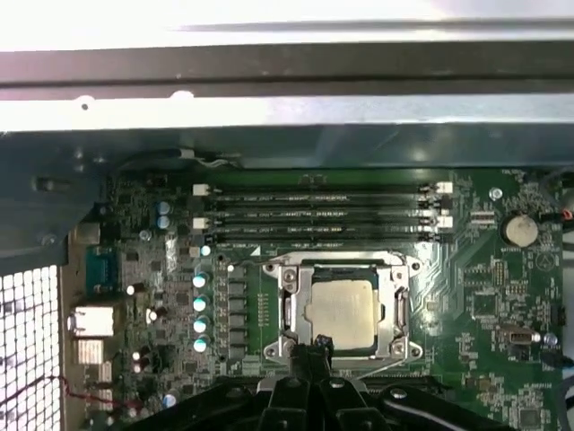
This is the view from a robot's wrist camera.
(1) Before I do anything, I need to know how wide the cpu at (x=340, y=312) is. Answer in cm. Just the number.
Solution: 4.2
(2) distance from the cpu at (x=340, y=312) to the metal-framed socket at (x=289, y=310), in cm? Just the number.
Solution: 3.2
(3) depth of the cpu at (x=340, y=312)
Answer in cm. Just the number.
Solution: 22.4
